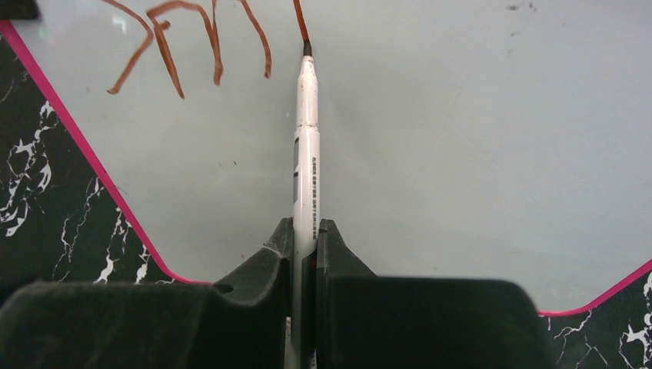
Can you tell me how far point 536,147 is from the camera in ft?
0.52

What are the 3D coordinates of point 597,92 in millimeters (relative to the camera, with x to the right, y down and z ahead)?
(113, -40, 137)

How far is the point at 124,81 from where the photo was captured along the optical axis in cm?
14.8

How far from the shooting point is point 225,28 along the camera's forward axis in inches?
5.01

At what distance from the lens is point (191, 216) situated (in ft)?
0.71

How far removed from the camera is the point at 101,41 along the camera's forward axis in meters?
0.13

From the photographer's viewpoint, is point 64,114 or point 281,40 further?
point 64,114

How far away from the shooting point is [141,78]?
0.14 m

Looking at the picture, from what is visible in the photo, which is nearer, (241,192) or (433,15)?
(433,15)

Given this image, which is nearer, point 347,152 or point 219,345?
point 219,345

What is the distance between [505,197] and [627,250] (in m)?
0.11

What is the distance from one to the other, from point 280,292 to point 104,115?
0.478 feet

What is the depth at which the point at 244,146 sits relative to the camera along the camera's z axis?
171mm

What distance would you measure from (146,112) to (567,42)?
18.1 cm

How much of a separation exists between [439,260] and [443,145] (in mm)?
106

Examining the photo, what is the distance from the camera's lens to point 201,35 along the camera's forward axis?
0.426 feet

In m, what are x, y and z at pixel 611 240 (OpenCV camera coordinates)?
(0.179, 0.033, 0.207)
